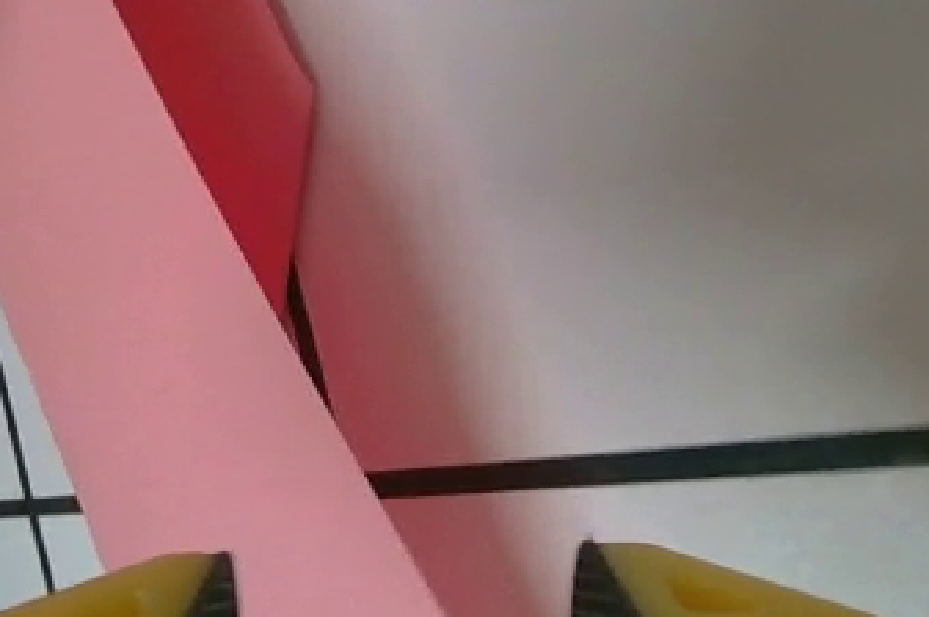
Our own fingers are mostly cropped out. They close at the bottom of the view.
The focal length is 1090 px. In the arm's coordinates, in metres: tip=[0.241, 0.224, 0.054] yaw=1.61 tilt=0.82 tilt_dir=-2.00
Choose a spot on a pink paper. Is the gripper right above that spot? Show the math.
Pink paper: pixel (221, 417)
Where the gripper would land: (669, 462)
Offset right in the picture ~ -0.069 m
Offset up in the picture ~ -0.007 m (measured in the arm's xy plane; from this camera angle, the point appears above the landing spot)
Picture right, in the arm's axes = (cos(yaw), sin(yaw)) = (cos(1.61), sin(1.61)) = (-0.039, 0.999)
Picture up, in the arm's axes = (-sin(yaw), cos(yaw)) = (-0.999, -0.039)
Move = offset right * picture right + offset up * picture up = -0.069 * (-0.039, 0.999) + (-0.007) * (-0.999, -0.039) = (0.010, -0.069) m
Target = tip + move = (0.241, 0.224) + (0.010, -0.069) = (0.251, 0.155) m
Distance to move = sqrt(0.010**2 + (-0.069)**2) = 0.070 m
Lined up (within 0.02 m)? 0.070 >= 0.02, so no
